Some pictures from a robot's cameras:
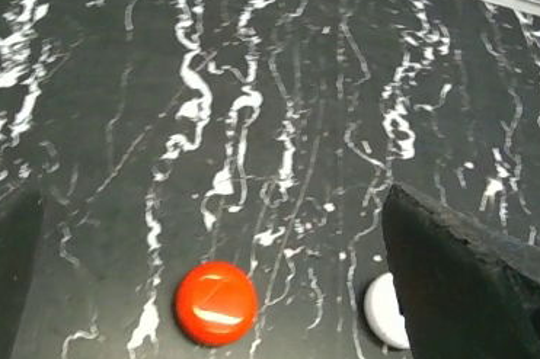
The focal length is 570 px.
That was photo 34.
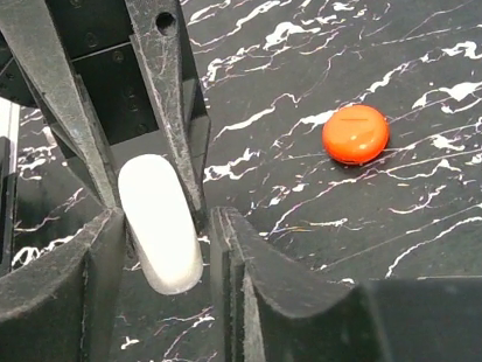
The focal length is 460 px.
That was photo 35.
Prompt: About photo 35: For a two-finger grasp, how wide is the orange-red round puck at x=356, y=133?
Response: Around 48 mm across.

